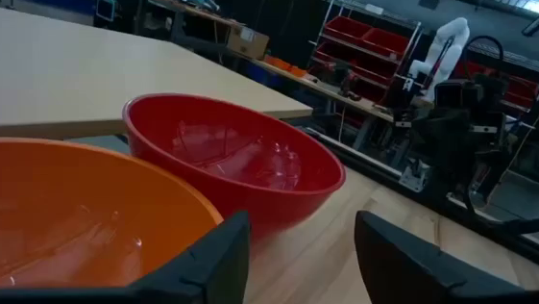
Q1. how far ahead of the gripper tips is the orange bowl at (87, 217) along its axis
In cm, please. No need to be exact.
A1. 14

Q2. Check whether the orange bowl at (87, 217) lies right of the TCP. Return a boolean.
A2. False

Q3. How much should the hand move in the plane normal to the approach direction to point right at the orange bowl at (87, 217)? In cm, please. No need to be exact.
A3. left: 17; down: 7

